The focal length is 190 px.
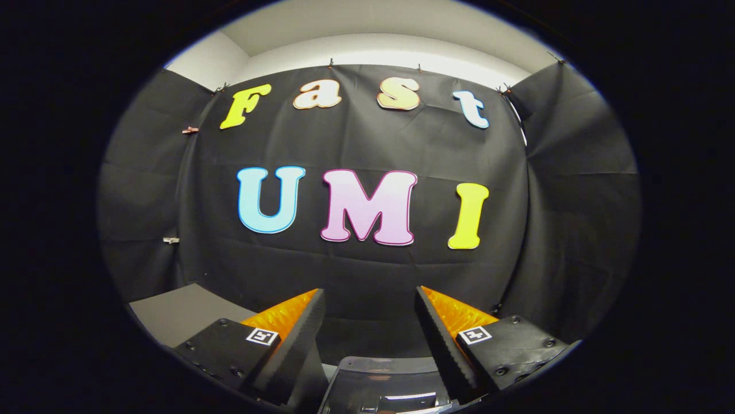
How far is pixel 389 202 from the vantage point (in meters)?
0.711

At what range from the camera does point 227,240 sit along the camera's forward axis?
0.676m

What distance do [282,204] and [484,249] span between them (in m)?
0.896

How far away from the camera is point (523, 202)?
745 mm

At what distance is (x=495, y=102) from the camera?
0.752 m

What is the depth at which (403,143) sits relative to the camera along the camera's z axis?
717 millimetres

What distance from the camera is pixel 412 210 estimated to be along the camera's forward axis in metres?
0.715

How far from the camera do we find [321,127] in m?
0.698

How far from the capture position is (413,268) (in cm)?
71.6

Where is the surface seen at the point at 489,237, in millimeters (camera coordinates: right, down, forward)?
(535, 116, 733)

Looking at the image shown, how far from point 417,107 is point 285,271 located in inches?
40.11

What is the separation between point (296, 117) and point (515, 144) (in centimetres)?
114.6

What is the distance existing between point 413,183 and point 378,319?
0.673 meters

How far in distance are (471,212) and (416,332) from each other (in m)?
0.684

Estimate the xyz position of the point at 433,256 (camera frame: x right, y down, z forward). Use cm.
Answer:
(25.1, 19.2, 72.0)

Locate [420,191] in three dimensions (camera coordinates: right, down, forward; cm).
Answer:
(18.8, -10.6, 71.7)

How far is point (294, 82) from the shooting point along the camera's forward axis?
2.241ft

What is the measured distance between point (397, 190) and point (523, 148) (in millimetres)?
848
